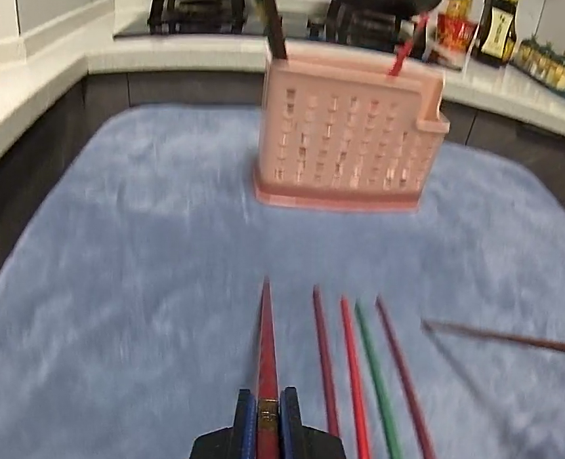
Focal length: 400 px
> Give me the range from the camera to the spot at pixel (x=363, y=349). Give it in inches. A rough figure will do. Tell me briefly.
The spot at pixel (x=363, y=349) has a depth from the camera of 11 inches.
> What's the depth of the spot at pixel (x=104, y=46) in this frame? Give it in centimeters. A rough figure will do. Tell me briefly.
Looking through the camera, the spot at pixel (x=104, y=46) is about 68 centimeters away.
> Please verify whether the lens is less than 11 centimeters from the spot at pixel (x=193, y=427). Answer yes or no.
no
